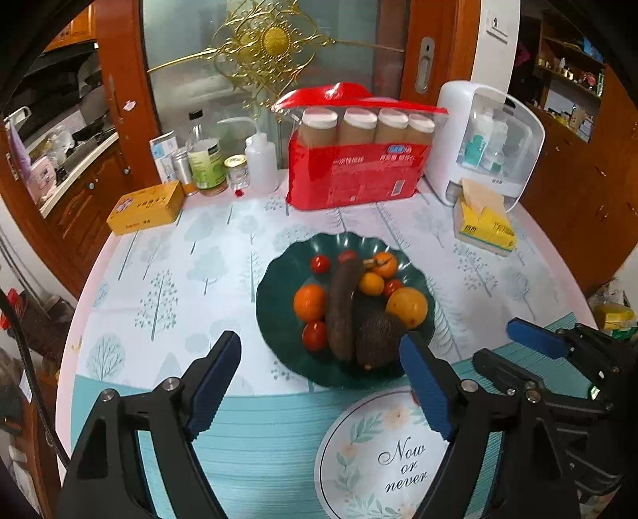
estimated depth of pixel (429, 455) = 0.208 m
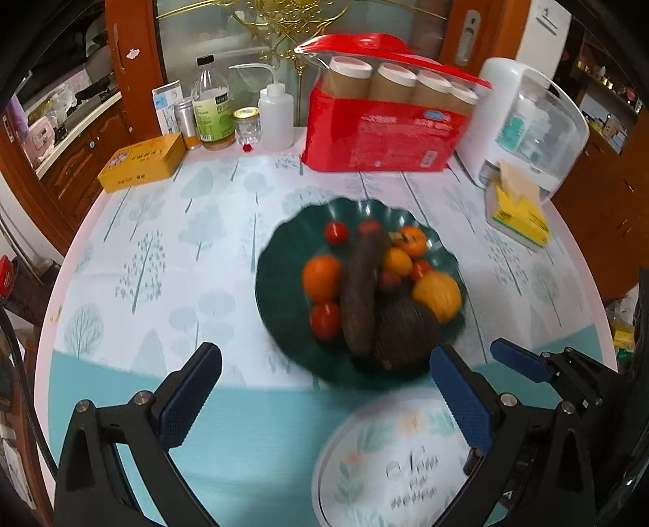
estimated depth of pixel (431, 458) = 0.190 m
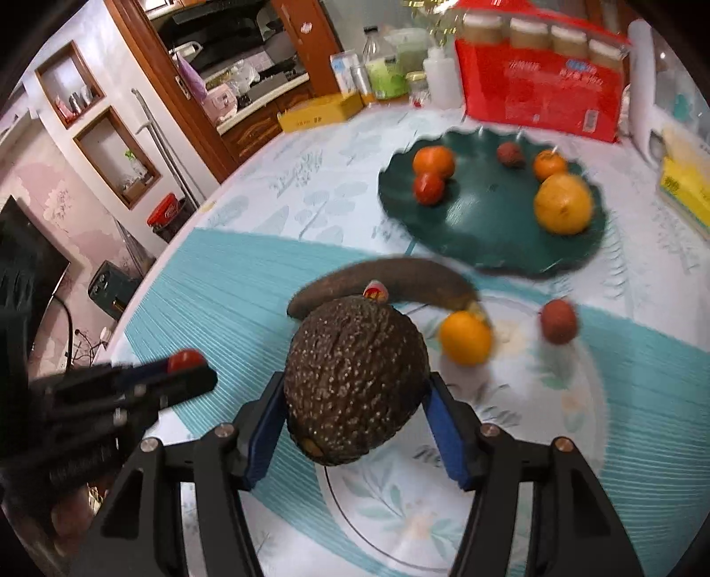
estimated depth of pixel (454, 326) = 0.158 m
